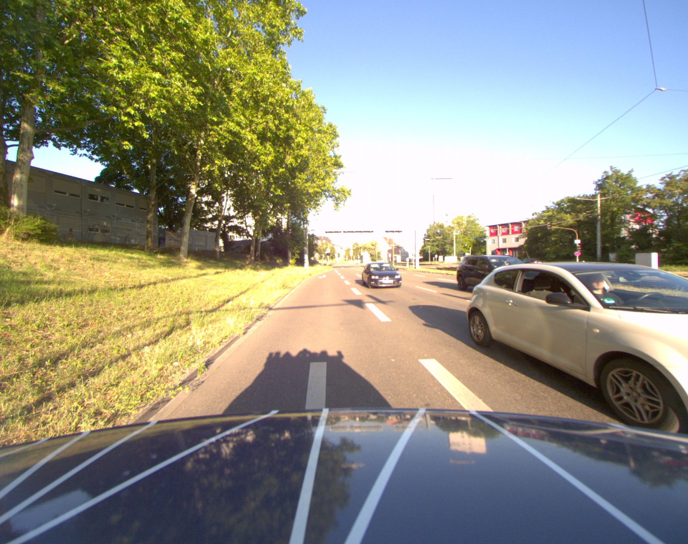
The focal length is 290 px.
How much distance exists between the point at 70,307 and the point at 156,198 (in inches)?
1171

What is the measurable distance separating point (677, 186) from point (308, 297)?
4863cm

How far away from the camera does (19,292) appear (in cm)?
604

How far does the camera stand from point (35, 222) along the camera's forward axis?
10.2 m

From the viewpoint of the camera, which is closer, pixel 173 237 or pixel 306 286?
pixel 306 286

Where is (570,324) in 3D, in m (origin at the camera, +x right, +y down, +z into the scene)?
(2.44, 0.57, 3.29)

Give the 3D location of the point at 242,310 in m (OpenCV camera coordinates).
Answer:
(-3.23, 1.19, 8.76)

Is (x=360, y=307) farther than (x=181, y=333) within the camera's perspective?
Yes

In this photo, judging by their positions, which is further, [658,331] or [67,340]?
[67,340]

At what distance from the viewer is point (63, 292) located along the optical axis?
7015 mm

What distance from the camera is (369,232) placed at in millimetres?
42259

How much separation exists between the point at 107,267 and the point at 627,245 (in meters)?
57.9

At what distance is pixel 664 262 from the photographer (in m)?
36.3

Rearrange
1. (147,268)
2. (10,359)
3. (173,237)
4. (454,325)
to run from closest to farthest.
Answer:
(10,359) < (454,325) < (147,268) < (173,237)

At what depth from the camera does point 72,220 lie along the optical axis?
22.7 meters

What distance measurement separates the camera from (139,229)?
28458 millimetres

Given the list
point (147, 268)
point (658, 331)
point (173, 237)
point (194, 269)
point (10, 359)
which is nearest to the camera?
point (658, 331)

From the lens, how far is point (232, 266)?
81.6ft

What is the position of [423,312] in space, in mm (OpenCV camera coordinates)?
(2431, 1250, 9126)

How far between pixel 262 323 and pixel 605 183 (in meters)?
58.8

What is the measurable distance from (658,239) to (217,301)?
6012cm

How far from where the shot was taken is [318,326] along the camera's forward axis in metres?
7.46

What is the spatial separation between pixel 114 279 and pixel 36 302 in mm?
4267
